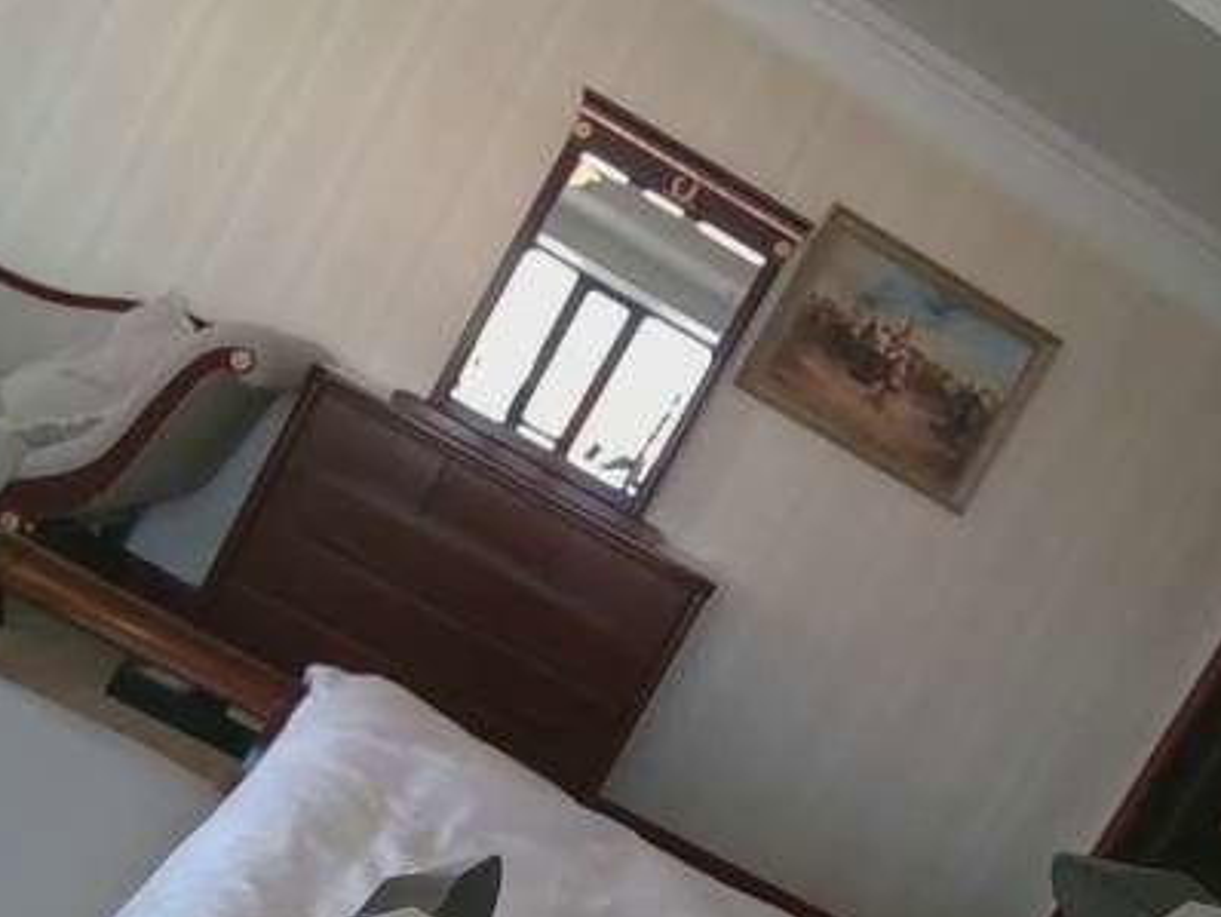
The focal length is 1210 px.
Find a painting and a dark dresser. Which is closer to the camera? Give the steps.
Painting: at (882, 348), depth: about 356.0 cm
Dark dresser: at (397, 547), depth: about 305.7 cm
Depths: 305.7 < 356.0
Closer to the camera: dark dresser
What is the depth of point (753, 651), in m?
3.667
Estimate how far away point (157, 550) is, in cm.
341.7
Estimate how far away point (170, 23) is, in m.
3.253
